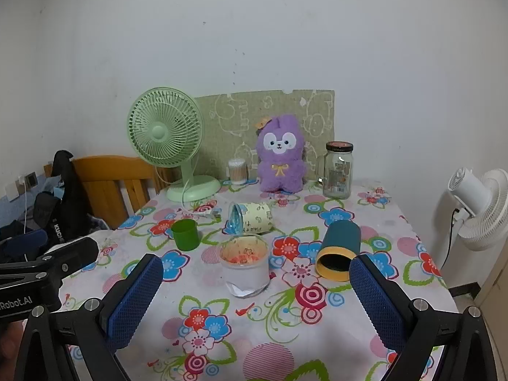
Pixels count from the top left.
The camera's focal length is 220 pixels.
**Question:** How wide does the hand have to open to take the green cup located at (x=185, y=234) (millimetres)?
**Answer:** 50 mm

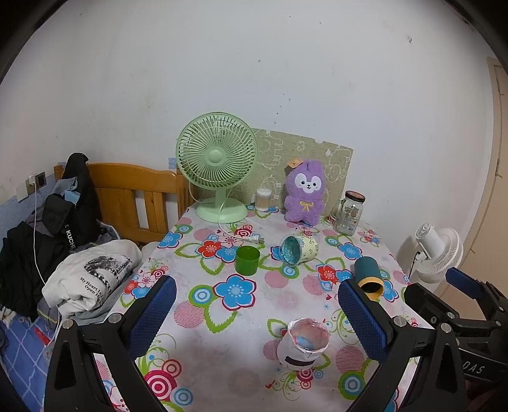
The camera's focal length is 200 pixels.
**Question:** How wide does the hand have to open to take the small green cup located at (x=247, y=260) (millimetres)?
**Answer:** 50 mm

